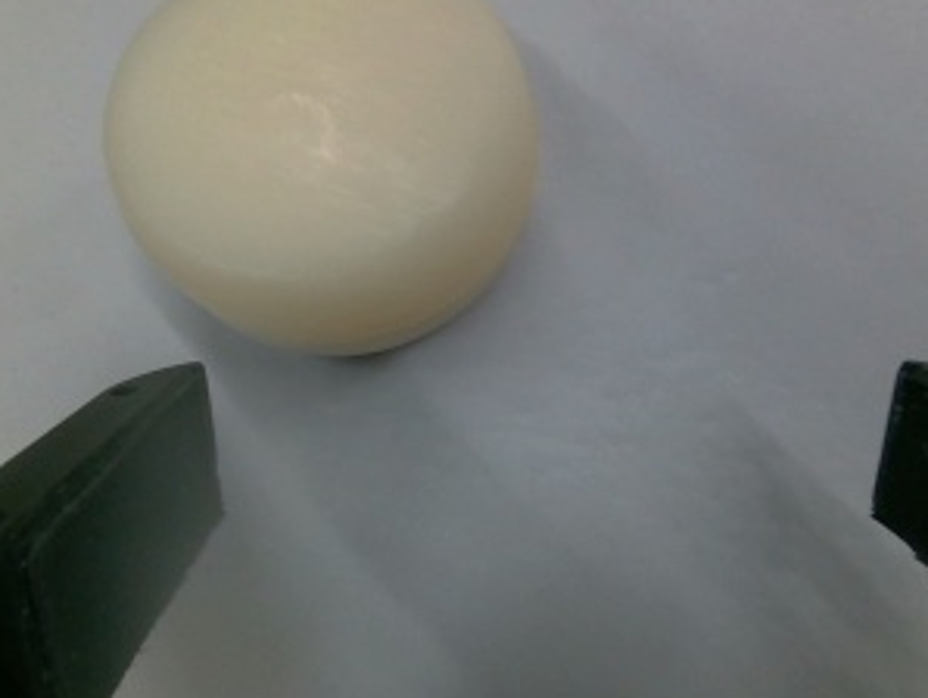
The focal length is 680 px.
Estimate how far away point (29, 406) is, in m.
0.125
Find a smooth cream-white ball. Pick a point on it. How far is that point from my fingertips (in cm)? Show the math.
Where the fingertips would meet: pixel (535, 381), depth ≈ 11.2 cm
Smooth cream-white ball: pixel (325, 126), depth ≈ 9.8 cm
Ahead = object depth − fingertip depth = 9.8 − 11.2 = -1.4 cm
Right of the fingertips ≈ -3.1 cm
Down from the fingertips ≈ -3.8 cm
Distance = √(ahead² + right² + down²) = √((-1.4)² + (-3.1)² + (-3.8)²) = 5.1 cm
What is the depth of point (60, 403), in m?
0.124
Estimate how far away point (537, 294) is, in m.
0.128
